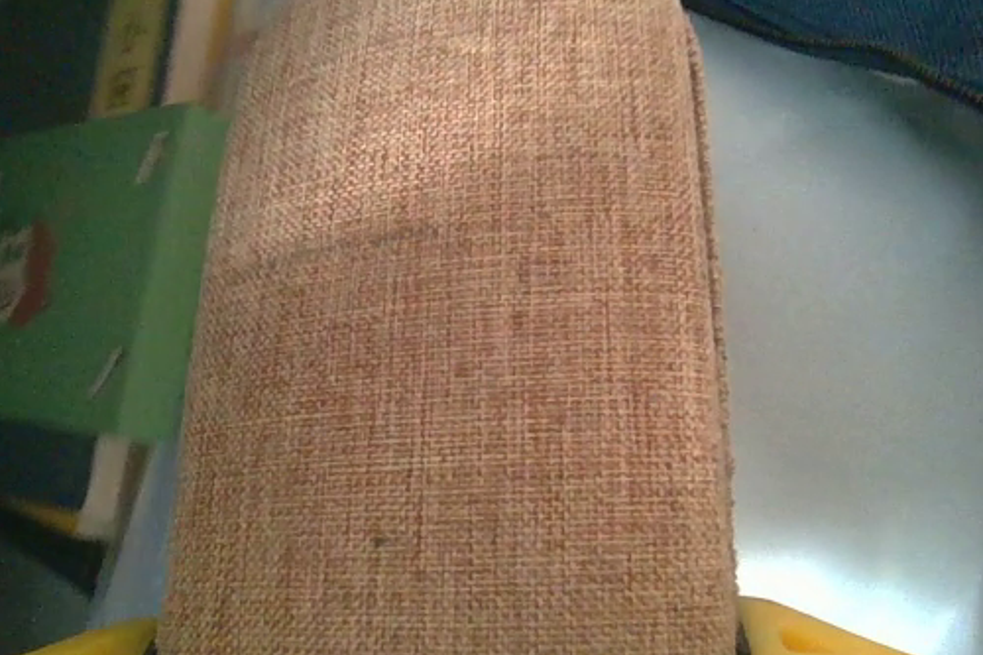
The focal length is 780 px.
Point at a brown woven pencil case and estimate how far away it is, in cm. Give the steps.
Pixel: (461, 323)
Endpoints: (191, 372), (724, 372)
Size in pixels = 724 − 191 = 533 px
True size ≈ 5.7 cm
Depth = focal length × true size / size in pixels = 780 × 5.7 / 533 = 8.3 cm
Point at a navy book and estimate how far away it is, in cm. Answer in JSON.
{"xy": [107, 58], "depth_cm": 25.1}
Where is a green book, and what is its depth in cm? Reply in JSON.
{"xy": [57, 274], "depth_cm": 22.9}
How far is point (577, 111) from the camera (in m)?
0.086
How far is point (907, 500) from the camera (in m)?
0.166
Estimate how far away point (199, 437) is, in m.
0.083
